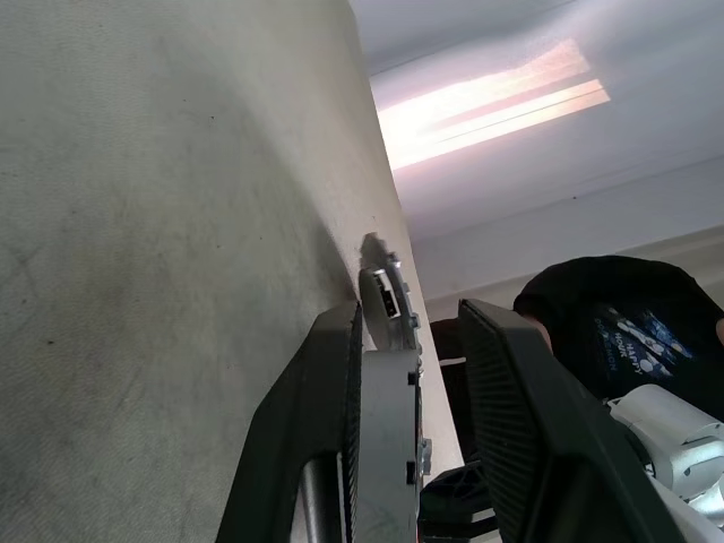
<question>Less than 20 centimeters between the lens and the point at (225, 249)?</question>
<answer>Yep.</answer>
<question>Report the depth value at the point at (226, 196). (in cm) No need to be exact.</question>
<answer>16 centimeters.</answer>
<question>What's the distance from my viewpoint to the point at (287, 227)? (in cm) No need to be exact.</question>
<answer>21 centimeters.</answer>
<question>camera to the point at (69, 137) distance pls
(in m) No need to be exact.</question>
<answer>0.10 meters.</answer>
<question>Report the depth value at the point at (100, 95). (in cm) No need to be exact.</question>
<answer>11 centimeters.</answer>
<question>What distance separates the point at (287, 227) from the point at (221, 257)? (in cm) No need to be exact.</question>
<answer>7 centimeters.</answer>
